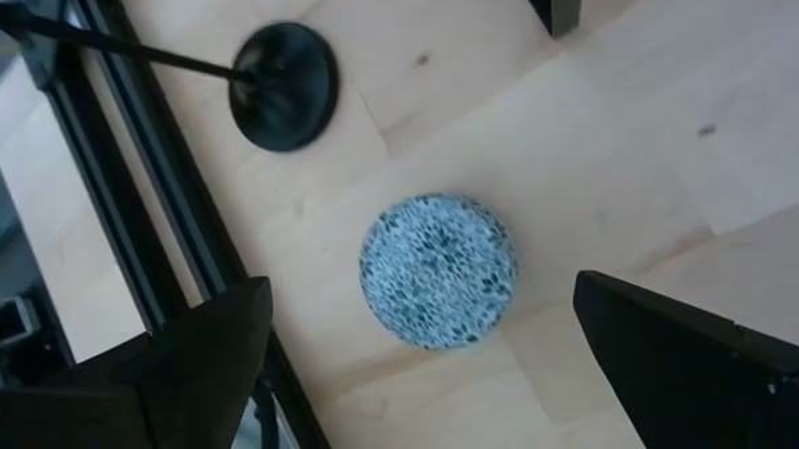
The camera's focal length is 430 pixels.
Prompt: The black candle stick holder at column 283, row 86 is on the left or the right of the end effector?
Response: Left

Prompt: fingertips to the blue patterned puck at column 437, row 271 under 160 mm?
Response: Yep

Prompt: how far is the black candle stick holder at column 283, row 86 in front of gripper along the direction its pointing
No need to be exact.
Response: 6 in

